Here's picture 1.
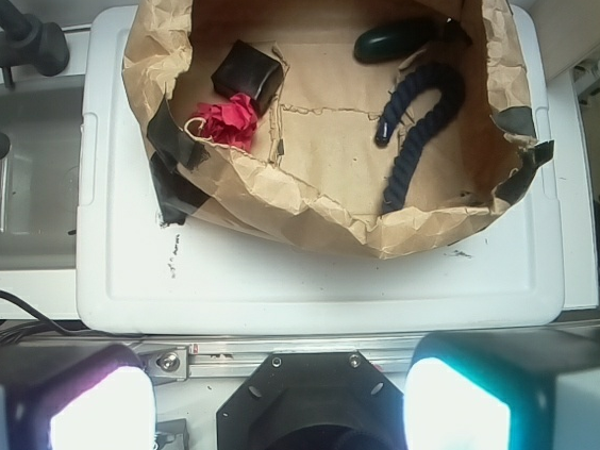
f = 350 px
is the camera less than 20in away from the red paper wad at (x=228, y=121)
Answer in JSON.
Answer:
{"estimate": true}
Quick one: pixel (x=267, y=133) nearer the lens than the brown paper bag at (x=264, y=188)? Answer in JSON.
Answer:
{"estimate": false}
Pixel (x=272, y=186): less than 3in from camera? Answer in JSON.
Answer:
{"estimate": false}
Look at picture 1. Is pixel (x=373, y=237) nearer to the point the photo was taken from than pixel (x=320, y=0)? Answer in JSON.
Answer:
{"estimate": true}
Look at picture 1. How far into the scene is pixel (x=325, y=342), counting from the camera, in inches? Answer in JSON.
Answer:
{"estimate_in": 11.8}
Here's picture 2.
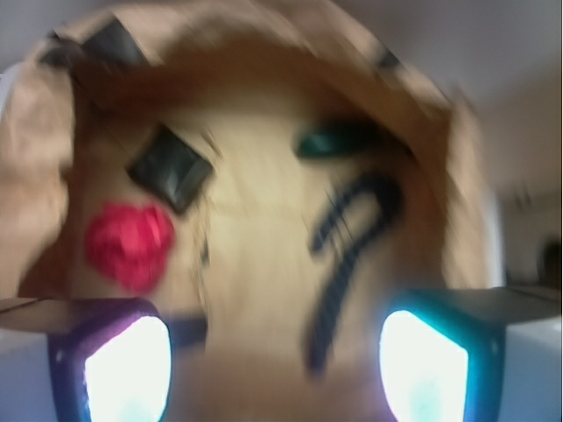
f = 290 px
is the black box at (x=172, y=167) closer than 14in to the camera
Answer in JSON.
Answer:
{"estimate": true}
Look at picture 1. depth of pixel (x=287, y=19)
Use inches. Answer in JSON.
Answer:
{"estimate_in": 12.3}
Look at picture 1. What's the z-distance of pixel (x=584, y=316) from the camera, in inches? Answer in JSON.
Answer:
{"estimate_in": 12.9}
